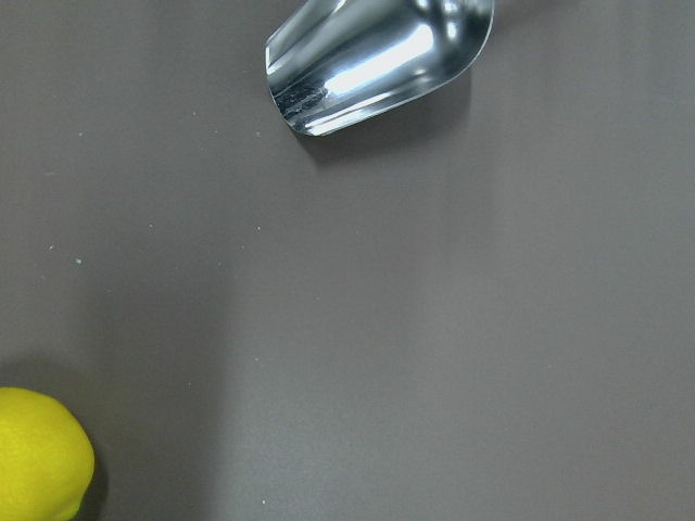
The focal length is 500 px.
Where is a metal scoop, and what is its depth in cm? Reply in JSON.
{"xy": [345, 60], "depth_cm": 31.6}
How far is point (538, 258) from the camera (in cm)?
34.5
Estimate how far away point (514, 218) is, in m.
0.345
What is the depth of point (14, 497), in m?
0.267
